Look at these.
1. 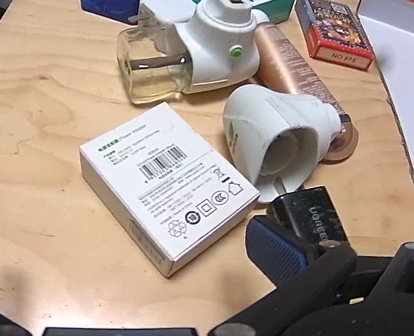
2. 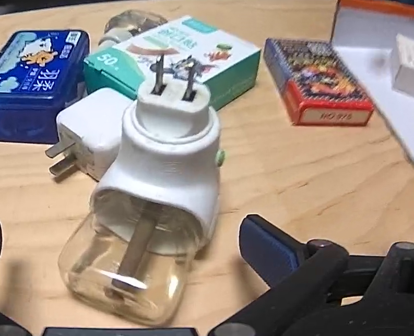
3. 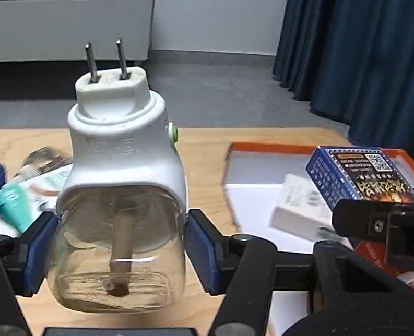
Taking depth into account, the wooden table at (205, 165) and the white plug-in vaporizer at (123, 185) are 11.5 inches apart.
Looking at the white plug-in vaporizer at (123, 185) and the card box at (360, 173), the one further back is the card box.
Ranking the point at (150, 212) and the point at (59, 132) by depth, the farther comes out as the point at (59, 132).
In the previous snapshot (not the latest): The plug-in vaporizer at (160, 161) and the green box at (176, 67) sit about 4.0 inches from each other.
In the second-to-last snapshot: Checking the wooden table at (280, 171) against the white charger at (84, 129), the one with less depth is the white charger.
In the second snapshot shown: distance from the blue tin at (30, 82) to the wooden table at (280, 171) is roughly 6.0 inches
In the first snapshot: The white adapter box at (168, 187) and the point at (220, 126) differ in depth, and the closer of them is the white adapter box at (168, 187).
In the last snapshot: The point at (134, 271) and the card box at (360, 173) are 5.3 inches apart.
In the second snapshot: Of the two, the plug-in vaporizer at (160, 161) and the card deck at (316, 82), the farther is the card deck.
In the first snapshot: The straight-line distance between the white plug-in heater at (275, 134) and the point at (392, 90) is 7.9 inches.
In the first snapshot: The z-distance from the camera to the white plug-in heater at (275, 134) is 6.7 inches.
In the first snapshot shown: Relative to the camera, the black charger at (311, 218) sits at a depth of 7.2 inches.
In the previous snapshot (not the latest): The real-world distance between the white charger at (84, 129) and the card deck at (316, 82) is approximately 6.2 inches.
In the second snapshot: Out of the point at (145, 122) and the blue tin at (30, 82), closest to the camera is the point at (145, 122).
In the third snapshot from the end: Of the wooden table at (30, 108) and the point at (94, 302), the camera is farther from the wooden table at (30, 108).
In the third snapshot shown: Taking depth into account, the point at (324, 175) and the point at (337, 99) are 57.1 inches apart.
